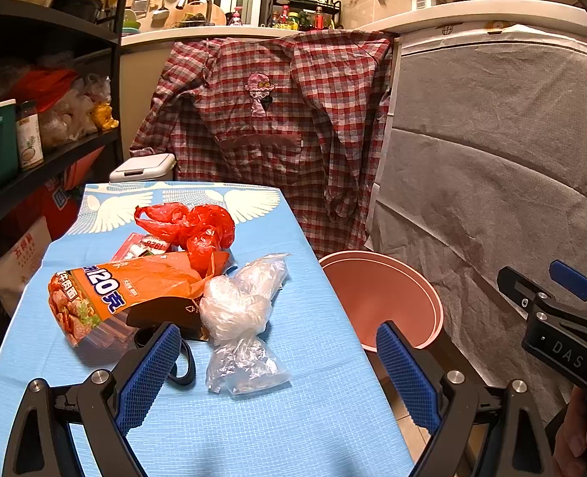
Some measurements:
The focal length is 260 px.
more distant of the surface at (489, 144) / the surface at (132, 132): the surface at (132, 132)
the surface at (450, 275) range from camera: 414 millimeters
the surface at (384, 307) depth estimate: 530 millimeters
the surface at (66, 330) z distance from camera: 165 millimeters
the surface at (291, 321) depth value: 274 millimeters
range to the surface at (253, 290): 259 millimeters
